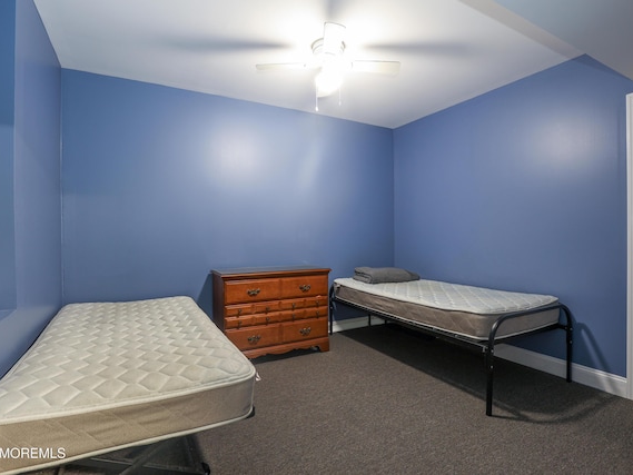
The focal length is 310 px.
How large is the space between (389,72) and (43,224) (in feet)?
8.72

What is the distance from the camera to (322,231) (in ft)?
12.5

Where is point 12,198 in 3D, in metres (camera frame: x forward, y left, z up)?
(1.49, 1.48, 0.19)

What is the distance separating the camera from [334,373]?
2662 millimetres

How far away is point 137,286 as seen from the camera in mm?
2884

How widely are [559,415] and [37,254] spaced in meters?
3.42

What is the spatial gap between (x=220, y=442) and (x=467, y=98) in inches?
147

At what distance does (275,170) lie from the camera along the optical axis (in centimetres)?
351

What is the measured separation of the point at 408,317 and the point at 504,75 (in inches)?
92.1

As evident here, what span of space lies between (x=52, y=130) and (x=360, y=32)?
2.42m

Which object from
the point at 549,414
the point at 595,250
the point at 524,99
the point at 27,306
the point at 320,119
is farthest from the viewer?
the point at 320,119

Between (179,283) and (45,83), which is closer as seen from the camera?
(45,83)

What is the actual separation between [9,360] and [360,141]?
3799 mm

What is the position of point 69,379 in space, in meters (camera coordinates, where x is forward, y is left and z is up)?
(1.15, 0.92, -0.53)

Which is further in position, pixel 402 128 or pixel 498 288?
pixel 402 128

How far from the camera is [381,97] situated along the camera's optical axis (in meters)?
3.29

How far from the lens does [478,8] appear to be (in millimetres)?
1846

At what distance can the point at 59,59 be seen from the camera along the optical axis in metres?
2.51

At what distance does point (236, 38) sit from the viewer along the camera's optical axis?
2250 mm

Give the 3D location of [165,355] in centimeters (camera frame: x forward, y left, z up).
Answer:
(142, 69, -54)

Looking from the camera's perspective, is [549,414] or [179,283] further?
[179,283]

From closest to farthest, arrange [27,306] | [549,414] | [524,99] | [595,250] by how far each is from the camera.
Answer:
[27,306], [549,414], [595,250], [524,99]

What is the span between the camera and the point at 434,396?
227 cm
